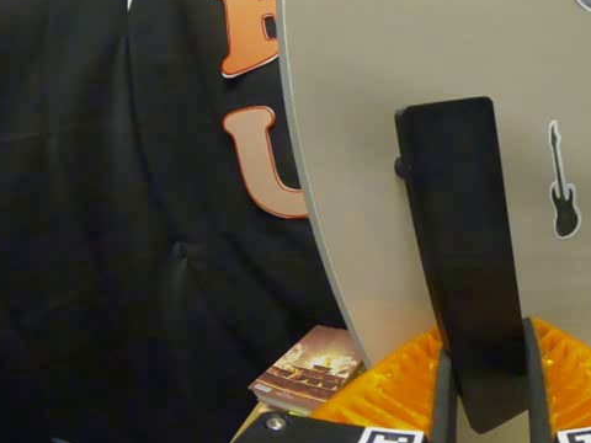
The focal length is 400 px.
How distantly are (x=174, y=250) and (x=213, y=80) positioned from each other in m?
0.491

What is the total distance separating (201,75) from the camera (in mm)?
934

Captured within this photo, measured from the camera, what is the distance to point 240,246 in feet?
3.445

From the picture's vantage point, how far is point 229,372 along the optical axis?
1.127 m

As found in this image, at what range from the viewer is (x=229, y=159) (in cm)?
97.3

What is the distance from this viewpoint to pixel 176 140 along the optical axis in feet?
3.258

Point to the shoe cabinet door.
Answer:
[484, 69]

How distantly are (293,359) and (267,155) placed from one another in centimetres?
50.7

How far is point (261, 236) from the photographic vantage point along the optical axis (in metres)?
1.017

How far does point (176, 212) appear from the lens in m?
1.043

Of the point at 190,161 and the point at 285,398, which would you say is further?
the point at 190,161

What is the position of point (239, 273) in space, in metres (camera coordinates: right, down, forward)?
(-0.155, 0.154, 1.057)

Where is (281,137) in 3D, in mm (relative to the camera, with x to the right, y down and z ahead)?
(-38, -212, 913)

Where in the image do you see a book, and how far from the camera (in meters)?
(307, 371), 0.706 meters

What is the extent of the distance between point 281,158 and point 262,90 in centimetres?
18.1

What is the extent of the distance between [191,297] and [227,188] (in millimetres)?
354

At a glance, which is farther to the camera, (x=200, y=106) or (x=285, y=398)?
(x=200, y=106)

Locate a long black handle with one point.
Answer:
(464, 241)

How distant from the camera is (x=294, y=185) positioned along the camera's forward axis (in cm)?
93.9

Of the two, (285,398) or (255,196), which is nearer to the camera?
(285,398)
